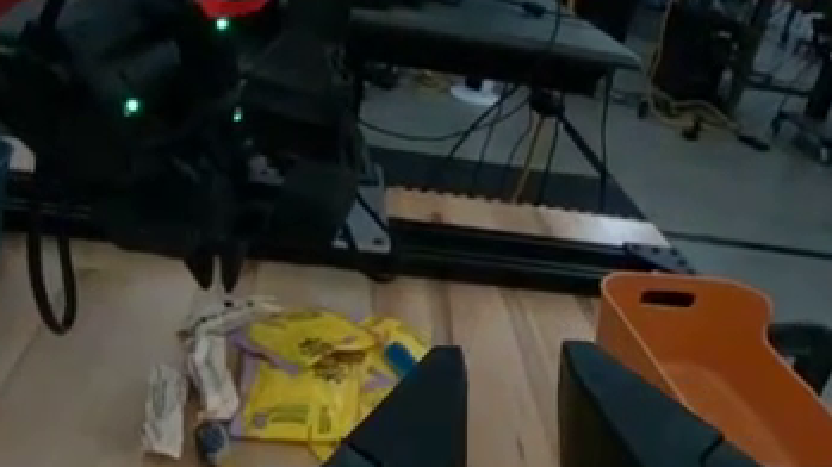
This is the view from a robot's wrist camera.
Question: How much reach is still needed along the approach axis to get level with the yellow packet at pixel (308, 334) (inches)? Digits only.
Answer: 15.2

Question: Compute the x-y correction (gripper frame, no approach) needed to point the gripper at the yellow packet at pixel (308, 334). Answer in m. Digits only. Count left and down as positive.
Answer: (0.088, 0.192)

